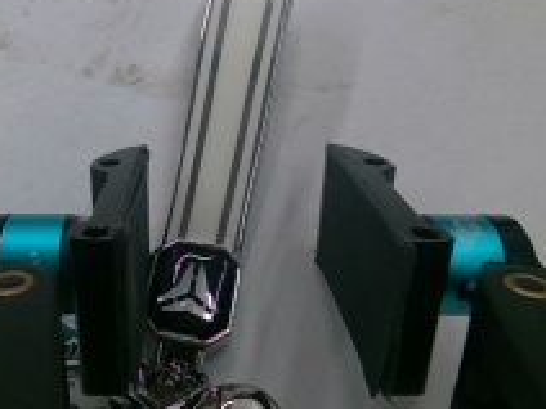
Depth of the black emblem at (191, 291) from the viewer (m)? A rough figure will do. I'd estimate 0.10m.
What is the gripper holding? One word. Nothing
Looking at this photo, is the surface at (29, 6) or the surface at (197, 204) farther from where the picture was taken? The surface at (29, 6).
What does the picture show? A keychain with a pale striped strap and a shiny dark emblem lies on a light surface between two black gripper jaws.
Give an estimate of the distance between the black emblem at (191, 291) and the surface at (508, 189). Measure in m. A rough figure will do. approx 0.07m
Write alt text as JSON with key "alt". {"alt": "Open black gripper jaws around a keychain with a pale strap and a dark emblem on a light surface"}
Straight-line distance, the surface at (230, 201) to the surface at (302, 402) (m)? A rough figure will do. Approximately 0.04m.
